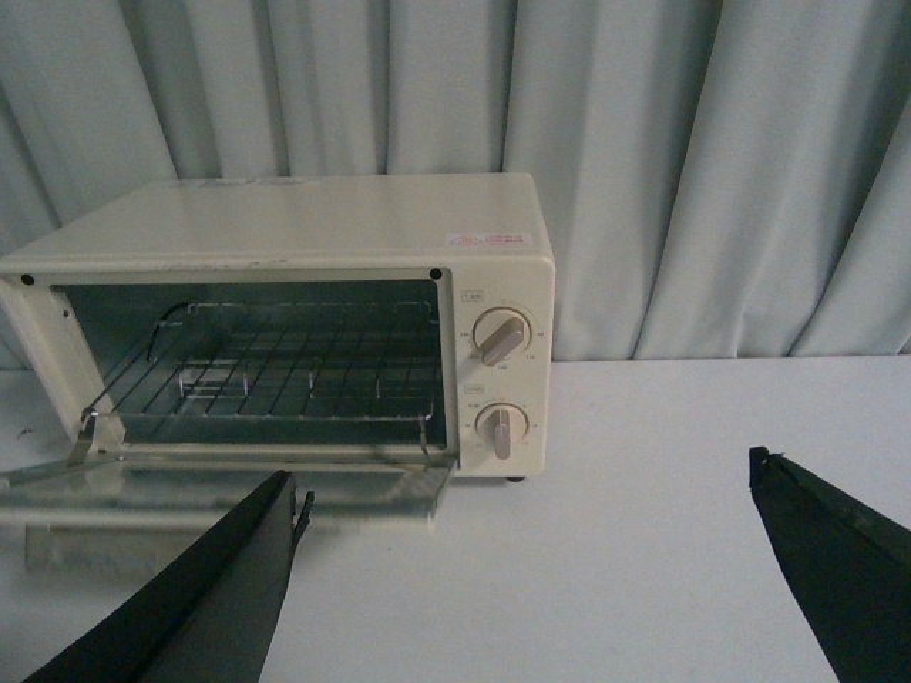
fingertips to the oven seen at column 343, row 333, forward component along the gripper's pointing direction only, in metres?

0.378 m

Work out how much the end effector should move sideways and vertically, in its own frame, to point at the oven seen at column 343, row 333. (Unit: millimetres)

Left: 112 mm, down: 177 mm

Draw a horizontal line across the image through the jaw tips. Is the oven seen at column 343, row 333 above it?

Yes

